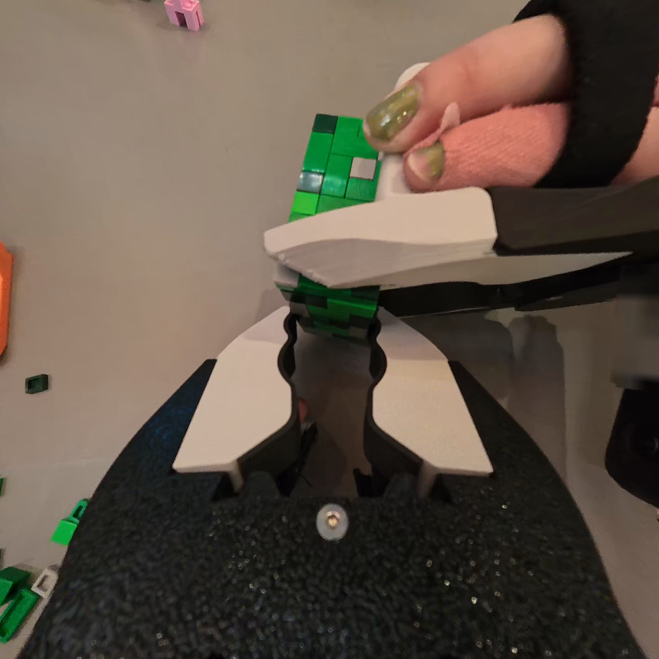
Q: Can you measure the grey table at (142, 178) to the orange brick separator at (4, 299)?
1. 4.2 in
2. 8.6 in
A: 1. 4.2 in
Q: What's the additional depth of the orange brick separator at (4, 299) compared with the green pixel-patterned lego block at (337, 313)?
1. 3.5 in
2. 5.1 in
3. 1.7 in
4. 2.5 in
A: 3. 1.7 in
Q: Am I right that pixel (436, 215) is closer to the camera than the grey table at (142, 178), or not?
1. Yes
2. No
A: 1. Yes
Q: Kindly provide the distance between pixel (184, 211) and the green pixel-patterned lego block at (337, 313).
1. 12.2 in
2. 5.7 in
3. 8.3 in
A: 2. 5.7 in
Q: Which is farther out, pixel (184, 211) or pixel (107, 319)?
1. pixel (184, 211)
2. pixel (107, 319)
A: 1. pixel (184, 211)
